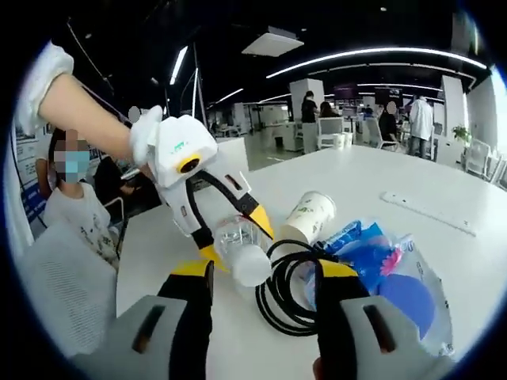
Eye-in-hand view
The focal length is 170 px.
<question>Which side of the paper cup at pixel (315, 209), right or left as the camera sees it, would you poke so that it slides closer to the bottle at pixel (231, 233)?</question>
<answer>Right</answer>
<question>A gripper starting at the camera moves straight at a fixed speed. Which of the paper cup or the bottle at pixel (231, 233) takes more time to reach?</question>
<answer>The paper cup</answer>
<question>Counting items across the picture from one side, which side, right or left, should you count from for the bottle at pixel (231, 233) to be counted after the paper cup?</question>
<answer>Right</answer>
<question>If a depth cutoff kept only the closer of the bottle at pixel (231, 233) and the paper cup, would the bottle at pixel (231, 233) be cut out?</question>
<answer>No</answer>
